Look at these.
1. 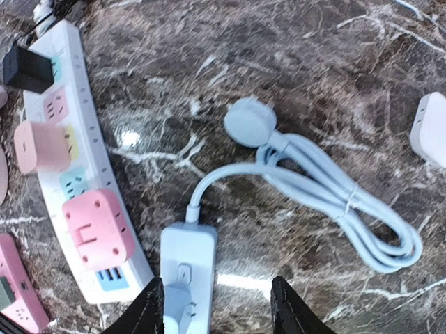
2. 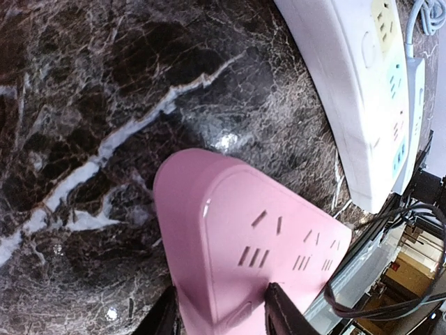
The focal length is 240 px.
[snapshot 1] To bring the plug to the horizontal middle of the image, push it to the right.
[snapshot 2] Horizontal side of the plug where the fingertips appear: left
